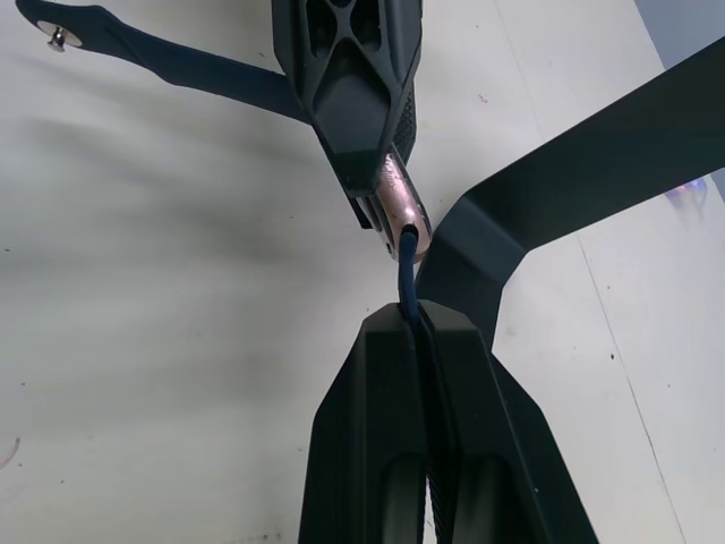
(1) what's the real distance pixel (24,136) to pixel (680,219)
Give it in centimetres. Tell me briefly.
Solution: Straight-line distance, pixel (24,136) to pixel (680,219): 52.4 centimetres.
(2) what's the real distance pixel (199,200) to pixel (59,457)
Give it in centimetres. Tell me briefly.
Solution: Straight-line distance, pixel (199,200) to pixel (59,457): 8.9 centimetres.
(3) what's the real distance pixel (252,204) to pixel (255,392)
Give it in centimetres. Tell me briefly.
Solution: Straight-line distance, pixel (252,204) to pixel (255,392): 7.0 centimetres.
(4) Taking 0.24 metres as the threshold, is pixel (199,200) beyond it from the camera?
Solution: No
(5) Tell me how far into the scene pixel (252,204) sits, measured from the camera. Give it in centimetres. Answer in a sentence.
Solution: In camera coordinates, pixel (252,204) has a depth of 17.0 centimetres.
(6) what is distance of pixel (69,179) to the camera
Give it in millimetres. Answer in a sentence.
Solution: From the lens, pixel (69,179) is about 136 millimetres away.
